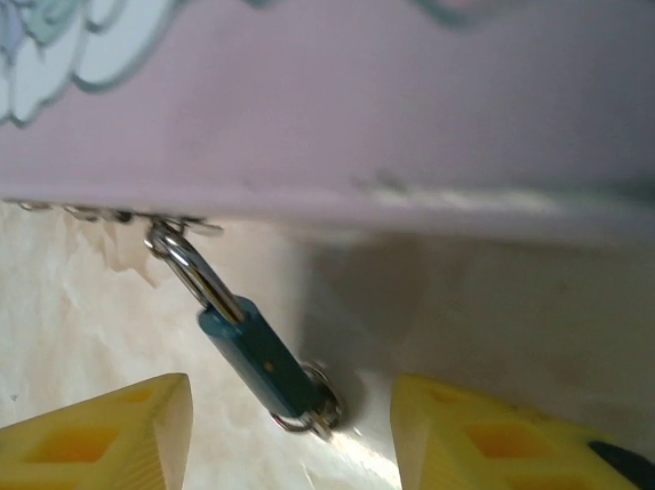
Along the viewing direction, how far away is the padlock near (x=256, y=353)? Reply in plain English.
The padlock near (x=256, y=353) is at a depth of 9 cm.
Calculate the tool-frame translation, excluding approach, that aligns the gripper with the padlock near (x=256, y=353). Reply in plain English.
In the wrist camera view, aligning the jaws with the padlock near (x=256, y=353) takes a move of 1 cm left and 1 cm up.
